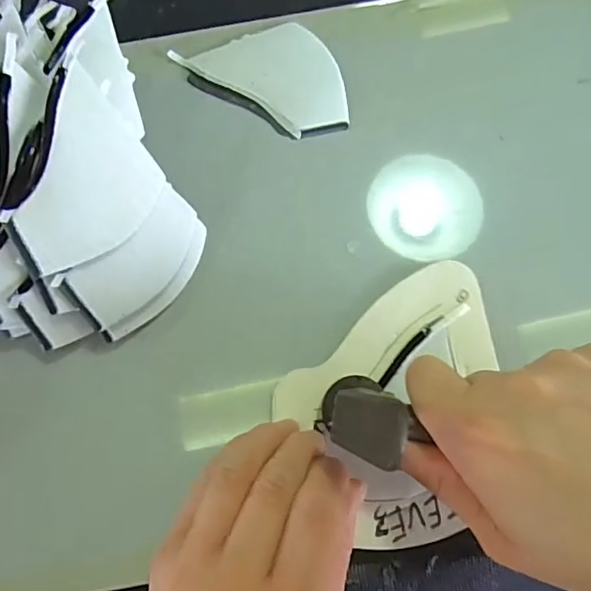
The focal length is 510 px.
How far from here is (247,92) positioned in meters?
0.288

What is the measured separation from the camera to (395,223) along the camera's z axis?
0.268 m

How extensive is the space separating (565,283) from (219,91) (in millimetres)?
210

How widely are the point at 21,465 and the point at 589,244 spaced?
0.291 m

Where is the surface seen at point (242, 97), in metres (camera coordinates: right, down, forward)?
(-0.030, -0.111, 0.288)

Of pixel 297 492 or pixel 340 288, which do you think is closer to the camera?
pixel 297 492

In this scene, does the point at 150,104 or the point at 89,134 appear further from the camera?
the point at 150,104

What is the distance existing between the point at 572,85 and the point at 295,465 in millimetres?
254

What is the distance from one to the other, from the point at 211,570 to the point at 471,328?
15.6 centimetres

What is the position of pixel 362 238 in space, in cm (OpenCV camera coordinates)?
(3.5, -3.0, 26.7)

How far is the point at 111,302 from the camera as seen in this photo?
0.239 metres

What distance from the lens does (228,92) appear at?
289 mm

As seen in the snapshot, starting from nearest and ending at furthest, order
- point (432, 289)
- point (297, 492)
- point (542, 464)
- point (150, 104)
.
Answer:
1. point (542, 464)
2. point (297, 492)
3. point (432, 289)
4. point (150, 104)

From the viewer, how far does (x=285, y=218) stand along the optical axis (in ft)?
0.880

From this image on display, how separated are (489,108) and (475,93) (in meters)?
0.013

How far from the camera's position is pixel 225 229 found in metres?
0.266

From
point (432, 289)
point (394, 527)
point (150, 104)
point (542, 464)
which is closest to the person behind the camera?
point (542, 464)

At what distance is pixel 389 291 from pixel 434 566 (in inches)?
5.16

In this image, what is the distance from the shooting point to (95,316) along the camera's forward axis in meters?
0.239

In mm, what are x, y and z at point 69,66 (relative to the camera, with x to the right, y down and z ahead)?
(-101, -102, 230)

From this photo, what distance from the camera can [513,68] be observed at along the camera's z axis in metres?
0.292

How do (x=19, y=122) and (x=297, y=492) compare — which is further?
(x=19, y=122)

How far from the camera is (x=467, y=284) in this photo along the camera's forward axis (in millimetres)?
253
